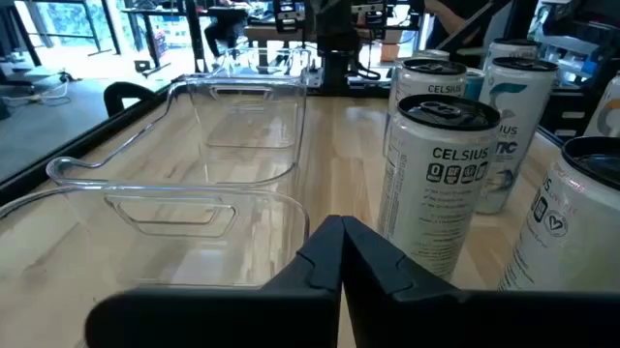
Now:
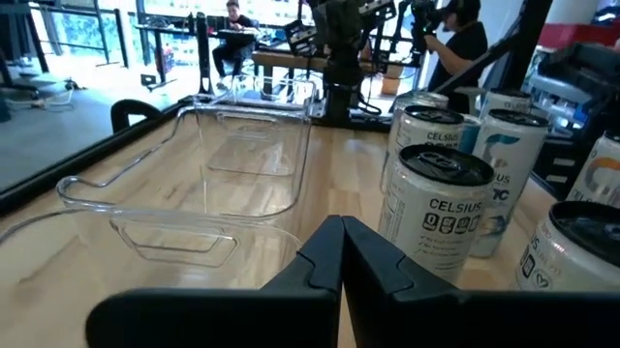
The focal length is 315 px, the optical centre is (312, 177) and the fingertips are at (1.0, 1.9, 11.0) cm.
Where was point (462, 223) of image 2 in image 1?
[468, 172]
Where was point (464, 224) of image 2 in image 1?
[470, 173]
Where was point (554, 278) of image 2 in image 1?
[569, 218]
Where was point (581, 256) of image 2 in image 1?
[600, 190]
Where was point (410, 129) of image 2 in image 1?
[410, 83]
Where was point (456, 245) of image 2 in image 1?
[463, 195]
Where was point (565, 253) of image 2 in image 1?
[581, 189]
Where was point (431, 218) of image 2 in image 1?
[435, 169]
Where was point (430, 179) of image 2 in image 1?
[433, 126]
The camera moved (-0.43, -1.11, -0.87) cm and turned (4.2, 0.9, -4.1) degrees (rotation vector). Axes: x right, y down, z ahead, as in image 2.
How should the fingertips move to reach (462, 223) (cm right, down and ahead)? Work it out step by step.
Same point in image 1: (468, 172)
Lens distortion: small
Corrected for the turn = (468, 172) rotated by (-4.2, -0.9, 4.1) degrees = (461, 206)
Shift in y = 206 - 223 = -17 px
Pixels from centre = 206 - 177 = 29 px
Depth = (focal length * move down - pixels from centre * move ahead) / shift = (315 * (-1.11) - 29 * (-0.87)) / (-17) = (-349.65 - (-25.23)) / (-17) = -324.42 / (-17) = 19.1 cm
Right of the camera = (x - centre x) * depth / focal length = (462 - 312) * 19.1 / 315 = 9.1 cm
Down from the camera = (y - centre y) * depth / focal length = (223 - 177) * 19.1 / 315 = 2.8 cm
From the fingertips = (right, down, depth) - fingertips = (9.1, 2.8, 19.1) - (1.0, 1.9, 11.0) = (8.1, 0.9, 8.1) cm
If I closed now, would that point be between the fingertips? no
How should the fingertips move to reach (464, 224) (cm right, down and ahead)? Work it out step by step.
Same point in image 1: (470, 173)
Lens distortion: small
Corrected for the turn = (470, 173) rotated by (-4.2, -0.9, 4.1) degrees = (463, 207)
Shift in y = 207 - 224 = -17 px
Pixels from centre = 207 - 177 = 30 px
Depth = (focal length * move down - pixels from centre * move ahead) / shift = (315 * (-1.11) - 30 * (-0.87)) / (-17) = (-349.65 - (-26.1)) / (-17) = -323.55 / (-17) = 19.0 cm
Right of the camera = (x - centre x) * depth / focal length = (464 - 312) * 19.0 / 315 = 9.2 cm
Down from the camera = (y - centre y) * depth / focal length = (224 - 177) * 19.0 / 315 = 2.8 cm
From the fingertips = (right, down, depth) - fingertips = (9.2, 2.8, 19.0) - (1.0, 1.9, 11.0) = (8.2, 0.9, 8.0) cm
If I closed now, would that point be between the fingertips? no
